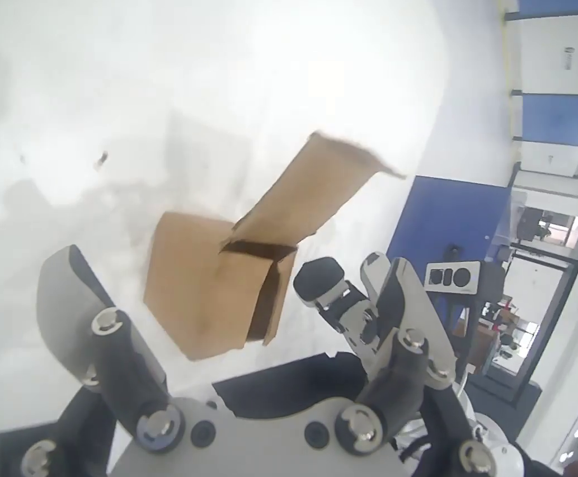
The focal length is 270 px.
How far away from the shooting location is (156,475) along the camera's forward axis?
0.152 feet

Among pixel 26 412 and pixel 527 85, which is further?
pixel 527 85

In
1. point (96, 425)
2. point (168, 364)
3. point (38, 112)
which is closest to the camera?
point (96, 425)

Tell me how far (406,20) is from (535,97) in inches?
190.87

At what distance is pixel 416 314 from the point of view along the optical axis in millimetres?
99

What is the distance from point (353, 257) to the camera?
46.5 centimetres

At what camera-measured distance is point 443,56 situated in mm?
491

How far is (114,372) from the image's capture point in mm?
62

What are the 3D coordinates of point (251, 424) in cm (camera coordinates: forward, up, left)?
(5.8, -4.2, 0.8)

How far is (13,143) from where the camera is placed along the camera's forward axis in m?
0.130

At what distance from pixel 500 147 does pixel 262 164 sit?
211.43 inches

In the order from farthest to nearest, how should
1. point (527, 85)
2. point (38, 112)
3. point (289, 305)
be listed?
point (527, 85)
point (289, 305)
point (38, 112)

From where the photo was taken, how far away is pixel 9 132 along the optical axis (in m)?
0.127

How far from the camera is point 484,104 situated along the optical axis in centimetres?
316.9

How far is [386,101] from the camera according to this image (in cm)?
40.1

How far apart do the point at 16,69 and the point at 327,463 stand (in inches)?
8.61

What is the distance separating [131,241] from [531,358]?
1.905m

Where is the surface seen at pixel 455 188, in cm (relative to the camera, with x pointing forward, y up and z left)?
(57.2, 10.1, -33.7)

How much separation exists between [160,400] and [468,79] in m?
3.378

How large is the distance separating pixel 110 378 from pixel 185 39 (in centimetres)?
21.8

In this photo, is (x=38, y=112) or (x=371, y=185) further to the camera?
(x=371, y=185)

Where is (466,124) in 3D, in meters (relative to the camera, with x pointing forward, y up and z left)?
(2.910, 1.178, -1.842)

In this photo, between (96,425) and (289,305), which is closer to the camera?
(96,425)
